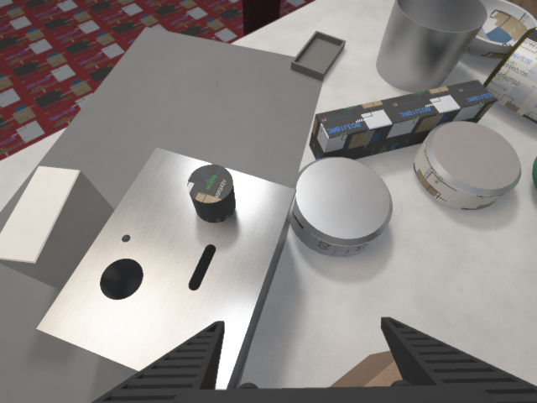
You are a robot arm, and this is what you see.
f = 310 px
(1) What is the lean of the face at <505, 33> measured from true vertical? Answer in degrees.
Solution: About 49 degrees.
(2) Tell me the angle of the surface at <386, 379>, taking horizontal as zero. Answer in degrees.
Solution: About 0 degrees.
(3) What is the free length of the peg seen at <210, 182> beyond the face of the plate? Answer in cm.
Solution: About 2.6 cm.
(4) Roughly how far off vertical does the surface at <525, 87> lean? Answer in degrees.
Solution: About 9 degrees.
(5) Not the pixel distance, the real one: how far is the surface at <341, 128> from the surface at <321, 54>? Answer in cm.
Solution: About 16.7 cm.
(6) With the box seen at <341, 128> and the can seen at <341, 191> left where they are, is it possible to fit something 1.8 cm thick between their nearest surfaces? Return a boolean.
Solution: False
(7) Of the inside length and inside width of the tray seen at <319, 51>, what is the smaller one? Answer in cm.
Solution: About 3.7 cm.
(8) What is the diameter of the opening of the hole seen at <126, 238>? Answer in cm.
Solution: About 0.5 cm.
